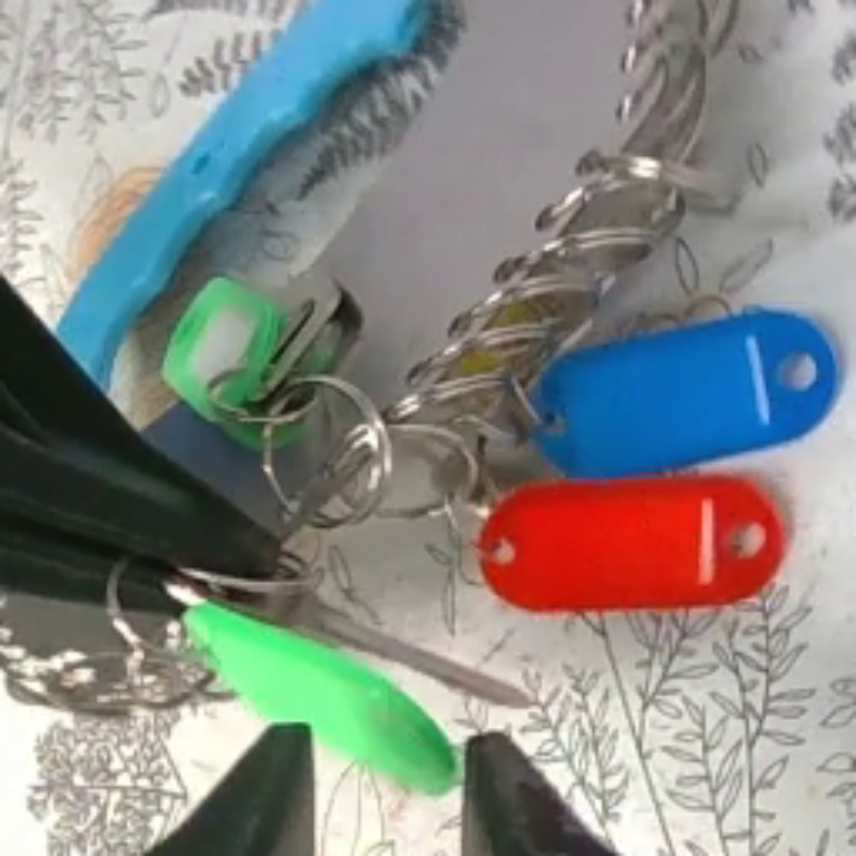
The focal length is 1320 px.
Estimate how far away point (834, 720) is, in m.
0.207
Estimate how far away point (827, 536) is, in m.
0.209
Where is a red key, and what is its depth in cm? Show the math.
Location: (667, 536)
Opposite edges: (479, 551), (783, 536)
Span in pixels = √((783 − 479)² + (551 − 536)²) = 304 px
True span ≈ 5.0 cm
Depth = focal length × true span / span in pixels = 1320 × 5.0 / 304 = 21.7 cm
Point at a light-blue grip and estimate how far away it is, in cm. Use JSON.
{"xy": [369, 18], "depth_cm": 25.0}
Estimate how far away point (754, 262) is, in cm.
21.8
